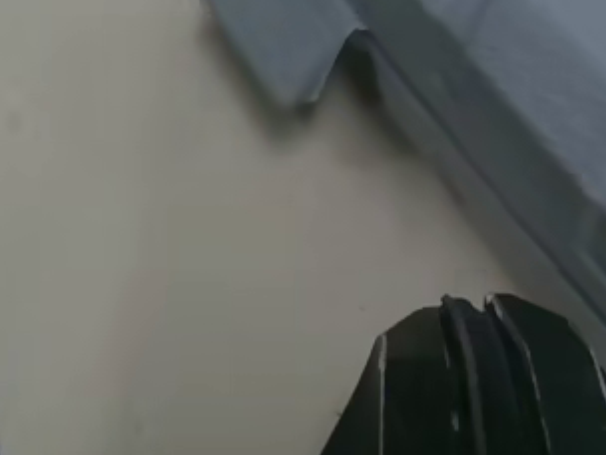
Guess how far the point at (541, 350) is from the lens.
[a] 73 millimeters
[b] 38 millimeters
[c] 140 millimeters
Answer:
a
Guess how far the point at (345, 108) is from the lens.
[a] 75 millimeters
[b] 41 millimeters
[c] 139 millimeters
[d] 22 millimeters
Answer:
c
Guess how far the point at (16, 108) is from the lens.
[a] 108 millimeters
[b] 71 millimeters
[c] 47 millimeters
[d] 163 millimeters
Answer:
d
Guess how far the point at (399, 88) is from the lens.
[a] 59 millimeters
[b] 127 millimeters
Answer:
b
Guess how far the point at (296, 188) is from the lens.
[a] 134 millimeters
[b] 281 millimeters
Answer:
a
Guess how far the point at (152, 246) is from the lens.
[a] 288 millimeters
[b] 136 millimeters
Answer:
b
